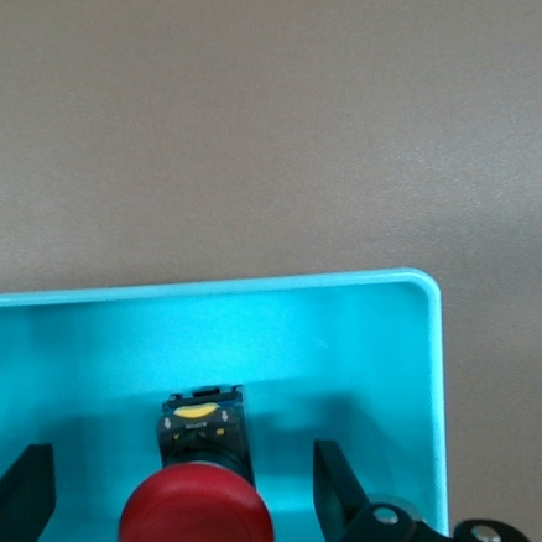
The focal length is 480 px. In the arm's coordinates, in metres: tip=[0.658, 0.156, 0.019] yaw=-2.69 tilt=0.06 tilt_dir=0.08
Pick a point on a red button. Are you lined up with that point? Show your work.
Red button: pixel (197, 535)
Going straight down, the gripper lands at: (185, 456)
Offset right in the image ≈ 0.008 m
Offset up in the image ≈ 0.004 m
Image right, in the arm's axes = (cos(yaw), sin(yaw)) = (cos(-2.69), sin(-2.69)) = (-0.900, -0.436)
Image up, in the arm's axes = (-sin(yaw), cos(yaw)) = (0.436, -0.900)
Move = offset right × image right + offset up × image up = 0.008 × (-0.900, -0.436) + 0.004 × (0.436, -0.900) = (-0.005, -0.007) m
New position = tip + move = (0.658, 0.156) + (-0.005, -0.007) = (0.653, 0.149) m
Length of the move = √((-0.005)² + (-0.007)²) = 0.009 m
Lined up (within 0.02 m)? 0.009 < 0.02, so yes
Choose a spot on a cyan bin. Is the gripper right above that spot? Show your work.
Cyan bin: pixel (150, 344)
Going straight down, the gripper lands at: (185, 456)
Offset right in the image ≈ -0.016 m
Offset up in the image ≈ 0.033 m
Image right, in the arm's axes = (cos(yaw), sin(yaw)) = (cos(-2.69), sin(-2.69)) = (-0.900, -0.436)
Image up, in the arm's axes = (-sin(yaw), cos(yaw)) = (0.436, -0.900)
Move = offset right × image right + offset up × image up = -0.016 × (-0.900, -0.436) + 0.033 × (0.436, -0.900) = (0.029, -0.023) m
New position = tip + move = (0.658, 0.156) + (0.029, -0.023) = (0.687, 0.133) m
Length of the move = √(0.029² + (-0.023)²) = 0.037 m
Lined up (within 0.02 m)? 0.037 ≥ 0.02, so no
